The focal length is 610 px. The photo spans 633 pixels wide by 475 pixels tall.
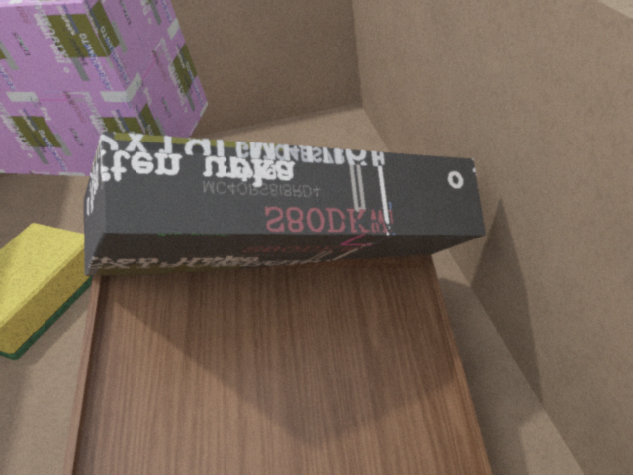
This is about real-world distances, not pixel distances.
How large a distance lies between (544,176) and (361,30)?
33.3cm

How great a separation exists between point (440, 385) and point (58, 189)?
0.43 m

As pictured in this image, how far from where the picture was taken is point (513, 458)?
313 millimetres

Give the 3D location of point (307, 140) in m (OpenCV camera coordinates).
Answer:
(-0.009, -0.095, 0.592)

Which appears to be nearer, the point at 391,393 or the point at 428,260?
the point at 391,393

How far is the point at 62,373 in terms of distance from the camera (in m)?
0.40

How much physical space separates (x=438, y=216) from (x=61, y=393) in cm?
26.1

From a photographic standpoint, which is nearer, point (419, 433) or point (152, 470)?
point (152, 470)

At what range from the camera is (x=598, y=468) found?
0.932ft

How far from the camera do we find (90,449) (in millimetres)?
259

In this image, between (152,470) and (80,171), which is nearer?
(152,470)

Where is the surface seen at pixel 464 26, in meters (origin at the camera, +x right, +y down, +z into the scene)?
(0.079, -0.113, 0.324)

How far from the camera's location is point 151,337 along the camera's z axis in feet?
0.97

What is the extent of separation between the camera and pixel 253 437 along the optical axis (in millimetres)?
273

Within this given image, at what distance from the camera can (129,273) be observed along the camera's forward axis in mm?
311

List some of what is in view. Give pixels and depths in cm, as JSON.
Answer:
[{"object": "box", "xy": [267, 205], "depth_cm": 25.9}]

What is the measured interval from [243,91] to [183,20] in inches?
3.50

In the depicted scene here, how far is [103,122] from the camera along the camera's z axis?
0.28m
